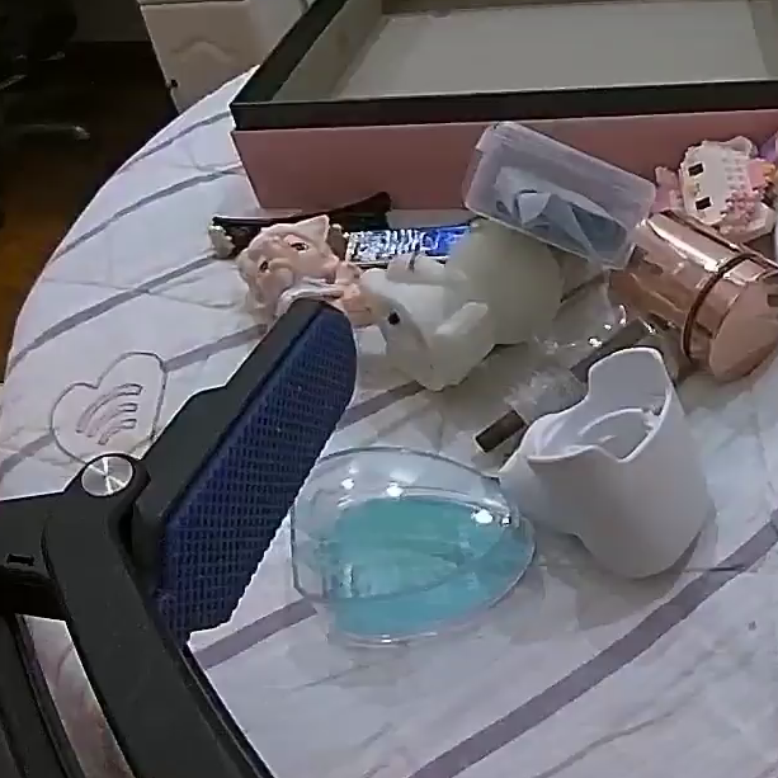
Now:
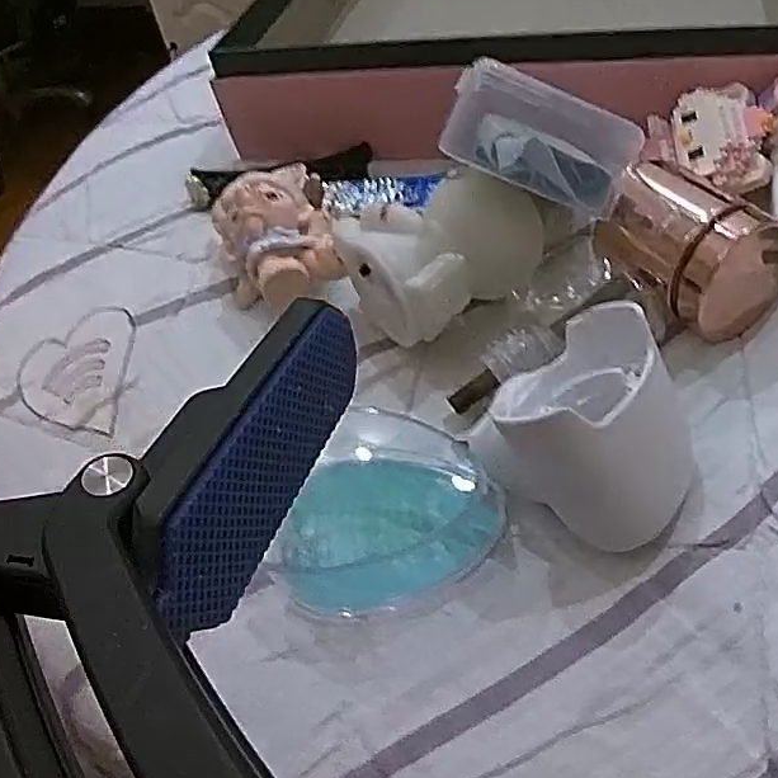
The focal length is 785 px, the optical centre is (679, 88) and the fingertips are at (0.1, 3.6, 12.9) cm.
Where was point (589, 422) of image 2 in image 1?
[614, 458]
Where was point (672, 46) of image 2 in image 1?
[677, 101]
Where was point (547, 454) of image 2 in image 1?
[575, 489]
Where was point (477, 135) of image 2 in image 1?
[497, 190]
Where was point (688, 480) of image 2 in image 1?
[704, 510]
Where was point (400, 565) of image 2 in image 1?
[435, 595]
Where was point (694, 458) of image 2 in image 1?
[709, 490]
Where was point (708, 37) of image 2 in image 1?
[712, 92]
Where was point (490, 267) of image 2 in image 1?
[512, 314]
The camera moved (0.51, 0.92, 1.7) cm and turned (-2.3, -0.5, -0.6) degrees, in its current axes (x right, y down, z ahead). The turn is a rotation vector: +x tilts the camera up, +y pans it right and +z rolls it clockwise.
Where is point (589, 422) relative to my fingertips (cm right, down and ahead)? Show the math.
Same point in image 1: (614, 458)
Lens distortion: noticeable, but triangulation still works here
With the camera's turn undone = (614, 458) rotated by (2.3, 0.5, 0.6) degrees = (618, 419)
Shift in x = 618 - 589 = 29 px
Pixels from centre = 618 - 679 = -61 px
Depth = (focal length * move right - pixels from centre * move ahead) / shift = (785 * 0.51 - (-61) * 1.7) / 29 = (400.35 - (-103.7)) / 29 = 504.05 / 29 = 17.4 cm
Right of the camera: about -2.1 cm
Down from the camera: about 8.0 cm
From the fingertips = (right, down, depth) - fingertips = (-2.1, 8.0, 17.4) - (0.1, 3.6, 12.9) = (-2.2, 4.4, 4.5) cm
Between the fingers? no
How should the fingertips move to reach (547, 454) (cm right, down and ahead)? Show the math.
Same point in image 1: (575, 489)
Lens distortion: noticeable, but triangulation still works here
With the camera's turn undone = (575, 489) rotated by (2.3, 0.5, 0.6) degrees = (580, 449)
Shift in x = 580 - 547 = 33 px
Pixels from centre = 580 - 679 = -99 px
Depth = (focal length * move right - pixels from centre * move ahead) / shift = (785 * 0.51 - (-99) * 1.7) / 33 = (400.35 - (-168.3)) / 33 = 568.65 / 33 = 17.2 cm
Right of the camera: about -3.2 cm
Down from the camera: about 8.8 cm
From the fingertips = (right, down, depth) - fingertips = (-3.2, 8.8, 17.2) - (0.1, 3.6, 12.9) = (-3.3, 5.2, 4.3) cm
Between the fingers? no
